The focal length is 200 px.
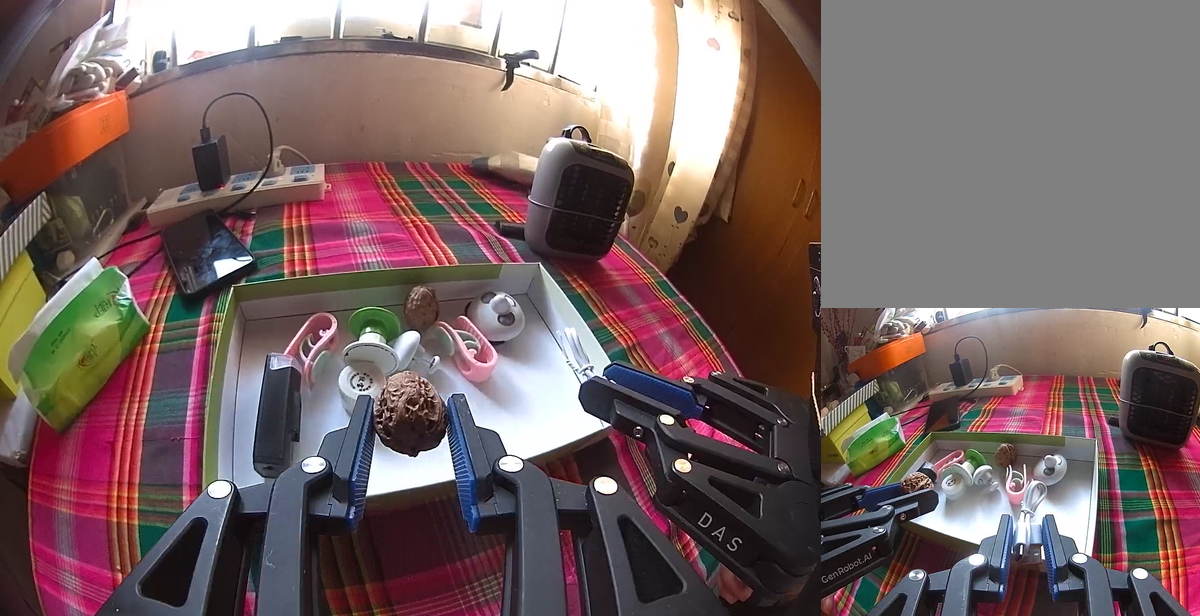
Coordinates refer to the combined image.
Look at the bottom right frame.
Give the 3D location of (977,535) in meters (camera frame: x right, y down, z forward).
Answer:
(-0.034, 0.073, 0.187)

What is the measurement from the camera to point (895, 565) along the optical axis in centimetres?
17.2

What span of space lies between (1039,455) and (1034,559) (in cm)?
16.3

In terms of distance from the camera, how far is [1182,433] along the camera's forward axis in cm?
19.2

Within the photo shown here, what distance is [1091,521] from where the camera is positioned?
0.510 feet

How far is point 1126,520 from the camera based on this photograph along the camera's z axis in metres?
0.167

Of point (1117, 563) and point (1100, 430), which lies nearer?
point (1117, 563)

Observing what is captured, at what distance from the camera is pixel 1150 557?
13.2 centimetres

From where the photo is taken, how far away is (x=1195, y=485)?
17.1 cm

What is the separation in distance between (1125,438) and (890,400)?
0.631m

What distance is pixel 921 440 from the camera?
353mm

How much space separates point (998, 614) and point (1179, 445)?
11.72 inches

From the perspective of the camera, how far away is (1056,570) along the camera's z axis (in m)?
0.070

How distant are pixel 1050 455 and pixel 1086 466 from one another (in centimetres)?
4.8

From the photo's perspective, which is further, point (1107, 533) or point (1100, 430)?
point (1100, 430)

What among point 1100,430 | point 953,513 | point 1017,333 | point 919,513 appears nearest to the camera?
point 919,513

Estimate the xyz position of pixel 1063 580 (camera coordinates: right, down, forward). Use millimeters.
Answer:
(21, 47, 68)
